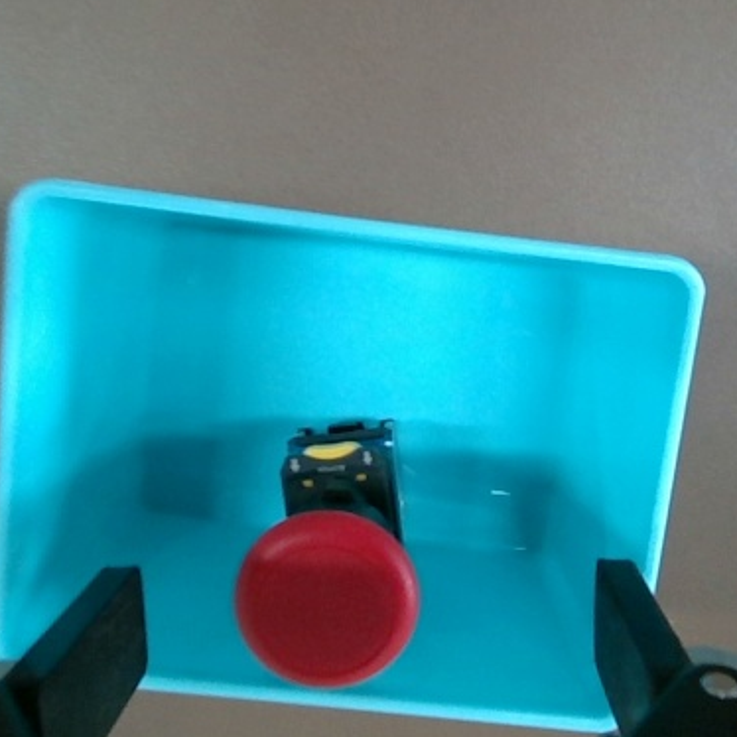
Query: Estimate how far the red button at pixel (326, 584) sits to the left or right of the gripper tips. In metres, please.
Result: Left 0.009 meters
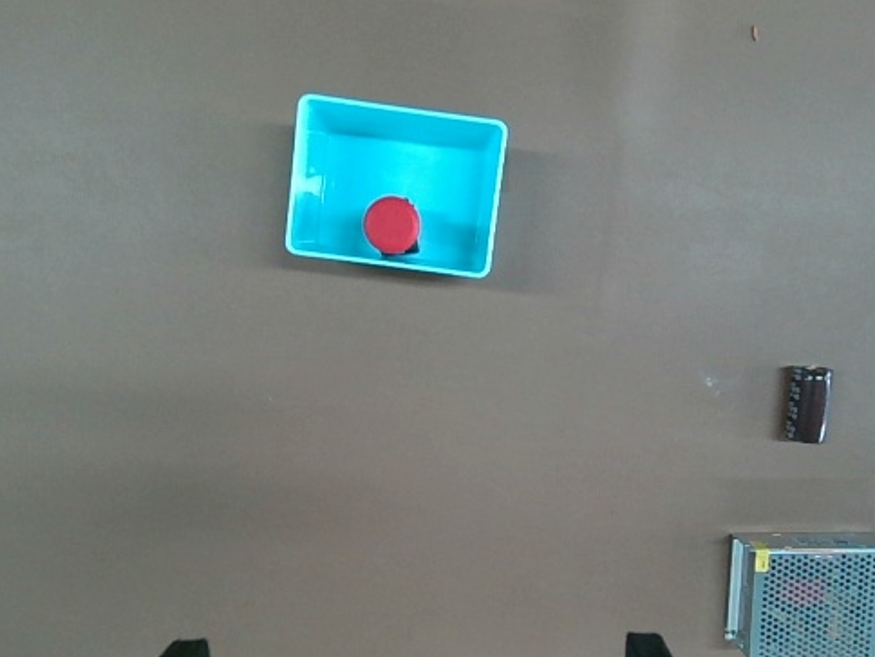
Query: Estimate how far the red button at pixel (391, 218) sits to the left or right of the gripper tips. In metres, please.
Result: Left 0.041 meters
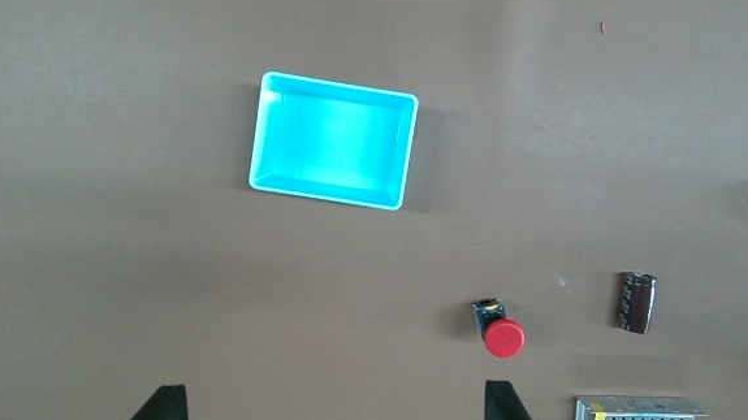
Query: Estimate how far the red button at pixel (504, 338) sits to the left or right of the gripper tips. In metres, please.
Result: Right 0.138 meters
